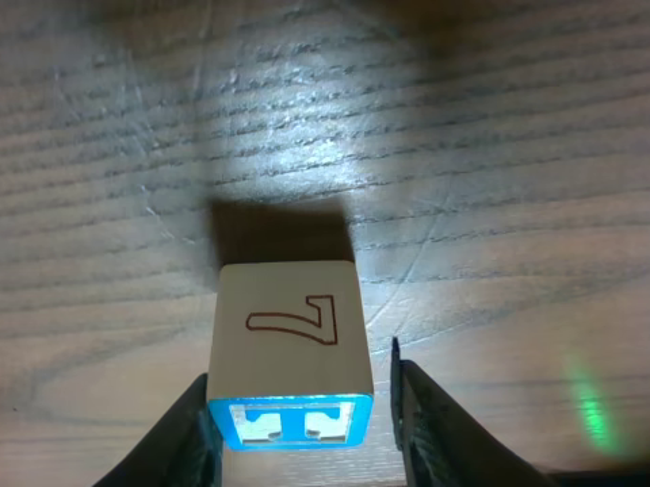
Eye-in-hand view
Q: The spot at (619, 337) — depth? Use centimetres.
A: 13 cm
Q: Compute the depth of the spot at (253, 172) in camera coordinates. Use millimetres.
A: 77 mm
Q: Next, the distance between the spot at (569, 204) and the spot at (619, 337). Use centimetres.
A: 7 cm
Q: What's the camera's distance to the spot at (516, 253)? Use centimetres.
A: 10 cm
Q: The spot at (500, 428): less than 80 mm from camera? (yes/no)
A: no
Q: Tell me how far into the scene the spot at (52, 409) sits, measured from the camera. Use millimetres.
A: 152 mm
